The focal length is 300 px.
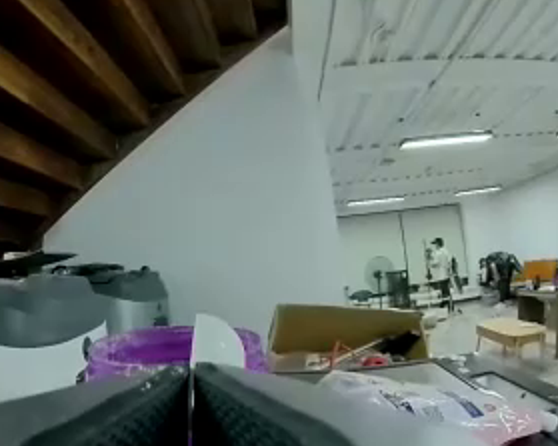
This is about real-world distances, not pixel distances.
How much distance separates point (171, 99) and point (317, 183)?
972 millimetres

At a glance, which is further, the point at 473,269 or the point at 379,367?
the point at 473,269

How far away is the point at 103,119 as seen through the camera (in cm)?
135.9

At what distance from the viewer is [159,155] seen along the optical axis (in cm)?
161.1

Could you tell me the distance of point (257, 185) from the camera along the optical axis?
1.690 m

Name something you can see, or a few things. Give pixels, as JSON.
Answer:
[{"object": "white spoon", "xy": [217, 345]}, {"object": "purple bowl", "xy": [147, 357]}]

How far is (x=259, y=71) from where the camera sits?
1717 millimetres

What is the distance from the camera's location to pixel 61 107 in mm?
1055

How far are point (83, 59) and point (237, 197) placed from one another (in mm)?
1036

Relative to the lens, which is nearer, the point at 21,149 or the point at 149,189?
the point at 21,149

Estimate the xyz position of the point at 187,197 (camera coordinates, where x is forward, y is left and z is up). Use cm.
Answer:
(162.6, 50.9, 14.8)

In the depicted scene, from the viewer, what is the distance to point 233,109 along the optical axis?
1681 millimetres

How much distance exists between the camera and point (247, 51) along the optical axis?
5.329 ft

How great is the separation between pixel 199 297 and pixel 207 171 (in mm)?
714

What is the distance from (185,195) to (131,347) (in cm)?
142.3

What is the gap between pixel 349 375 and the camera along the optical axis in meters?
0.371

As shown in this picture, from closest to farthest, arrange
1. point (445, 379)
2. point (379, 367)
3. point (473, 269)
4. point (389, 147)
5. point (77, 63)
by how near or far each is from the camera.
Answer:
1. point (445, 379)
2. point (379, 367)
3. point (77, 63)
4. point (389, 147)
5. point (473, 269)

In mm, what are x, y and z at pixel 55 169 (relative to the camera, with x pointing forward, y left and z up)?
(1271, 1151, 290)
